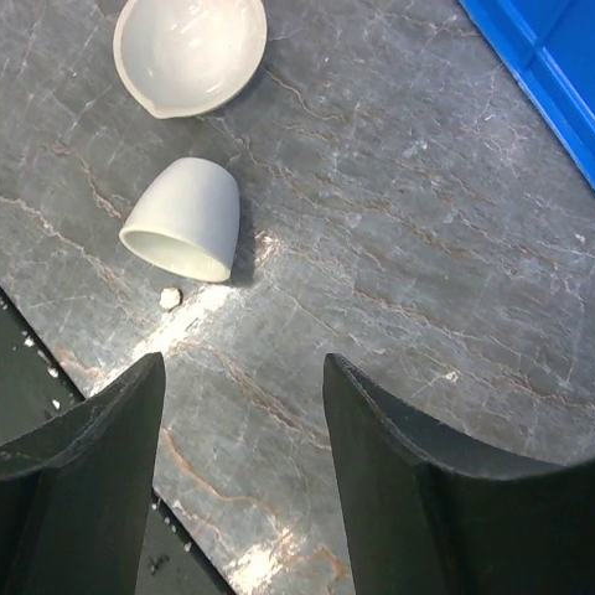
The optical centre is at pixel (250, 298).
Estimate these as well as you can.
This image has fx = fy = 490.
Q1. Estimate the small white cup's position minus the fingertip point, component-wise along the camera axes x right, y down, z forward, in inches.
A1. (-0.9, -1.8, 0.8)

